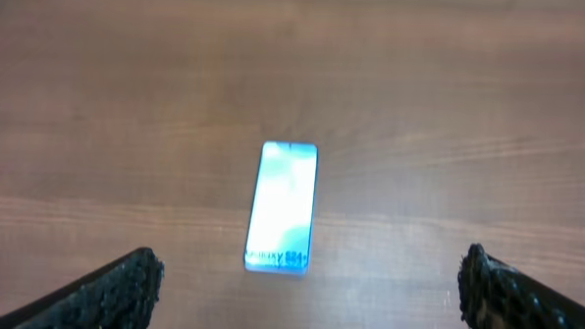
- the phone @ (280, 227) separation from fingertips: 11.4 inches.
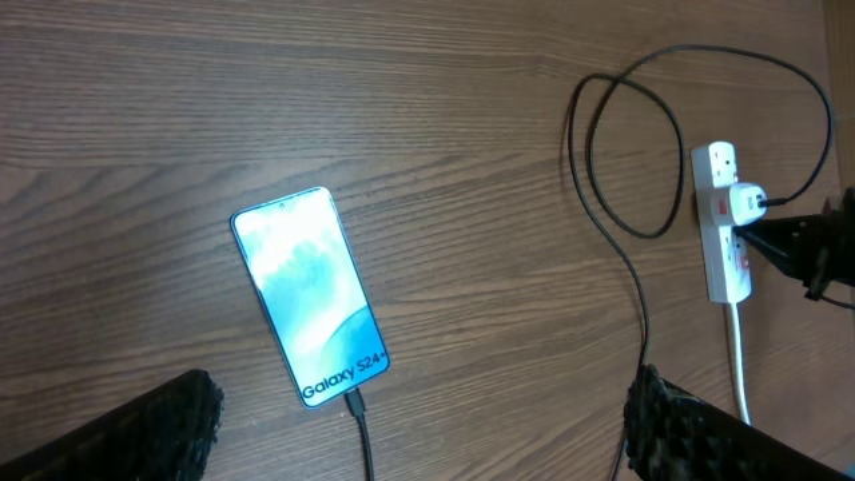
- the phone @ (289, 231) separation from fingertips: 10.0 inches.
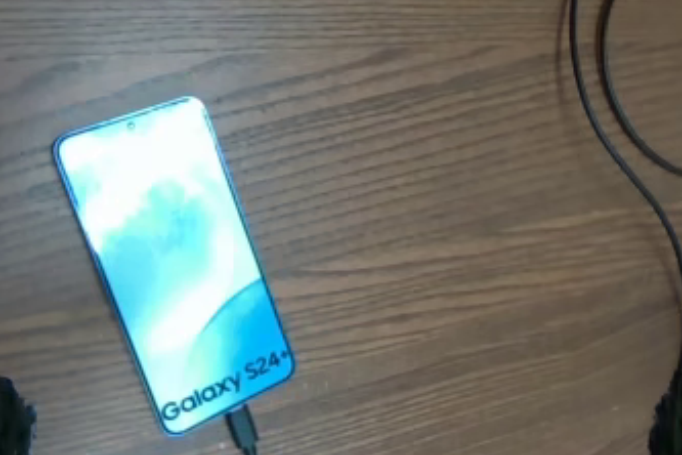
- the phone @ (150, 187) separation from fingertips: 10.0 inches.
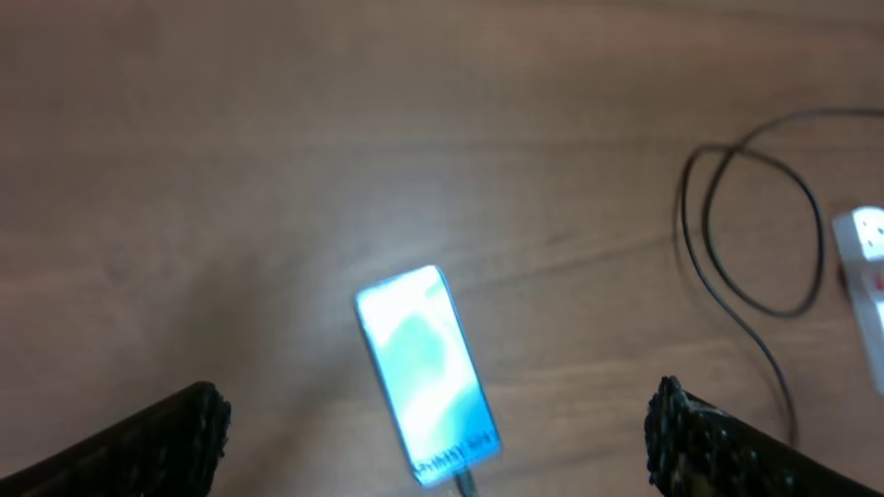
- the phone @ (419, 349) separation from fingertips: 10.6 inches.
